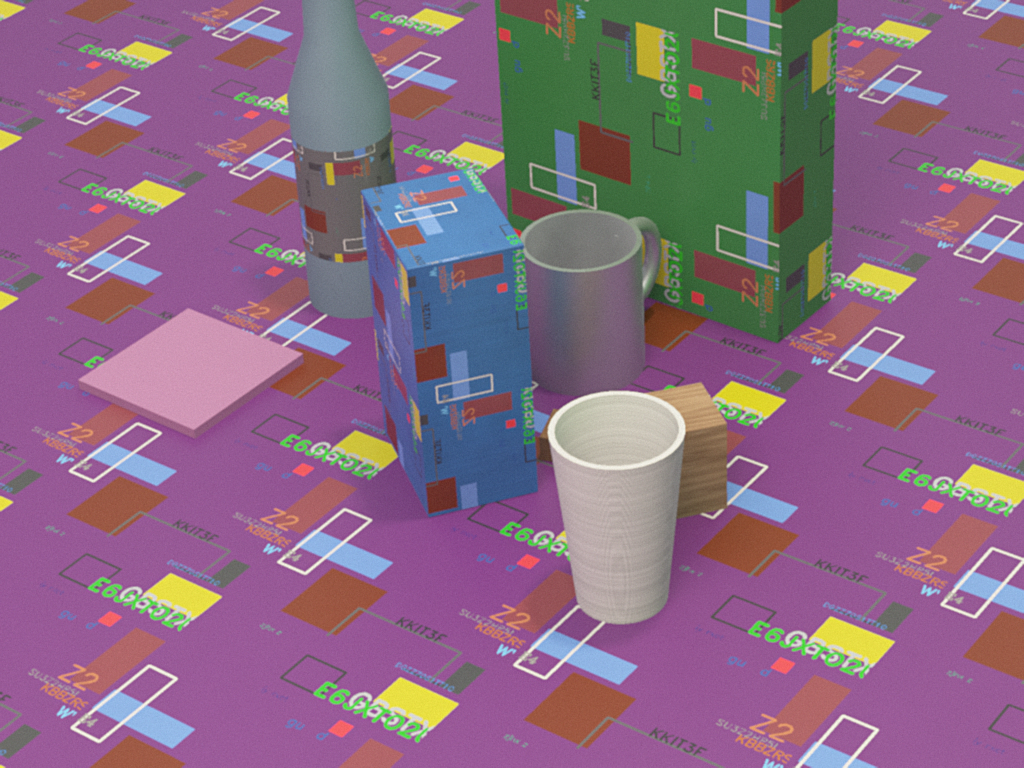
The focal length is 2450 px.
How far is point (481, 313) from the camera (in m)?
1.259
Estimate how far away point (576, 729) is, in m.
1.172
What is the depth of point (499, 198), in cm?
160.5
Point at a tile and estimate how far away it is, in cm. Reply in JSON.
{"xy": [191, 372], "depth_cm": 143.9}
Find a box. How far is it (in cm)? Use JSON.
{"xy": [452, 340], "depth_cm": 126.2}
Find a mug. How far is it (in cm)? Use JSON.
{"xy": [588, 304], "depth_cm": 137.3}
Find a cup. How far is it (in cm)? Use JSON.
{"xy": [619, 500], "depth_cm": 118.3}
